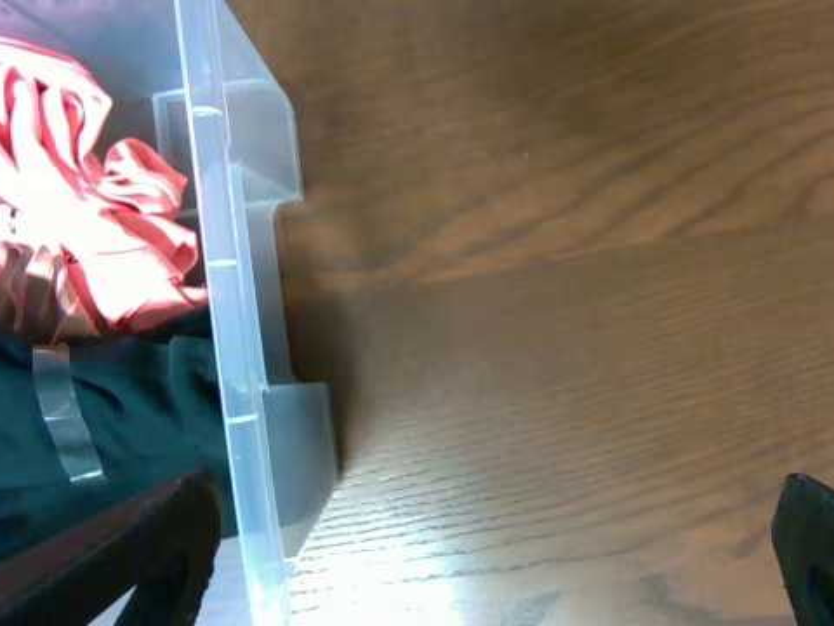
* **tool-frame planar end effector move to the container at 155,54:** Left 18 centimetres and up 7 centimetres
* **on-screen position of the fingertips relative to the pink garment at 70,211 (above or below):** Below
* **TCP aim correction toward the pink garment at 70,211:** Left 20 centimetres and up 1 centimetre
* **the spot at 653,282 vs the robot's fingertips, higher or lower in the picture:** Higher
